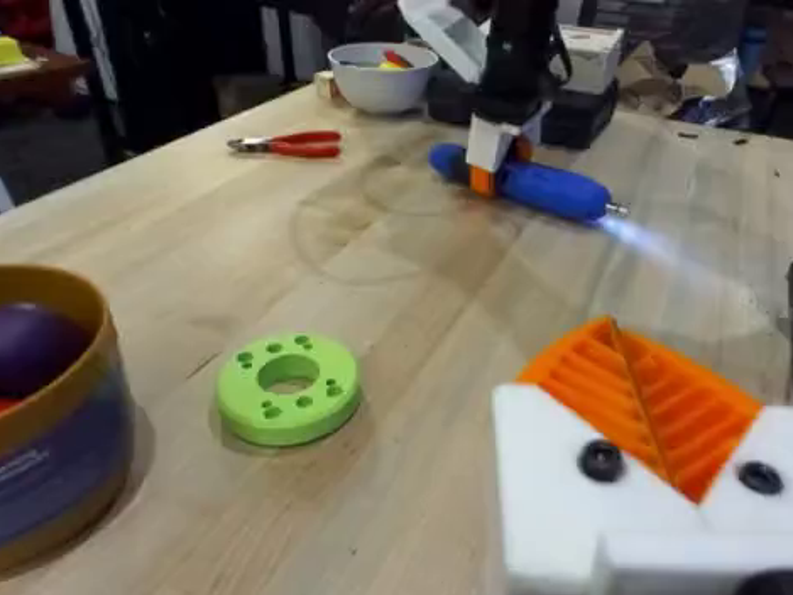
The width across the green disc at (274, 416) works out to 84 millimetres.
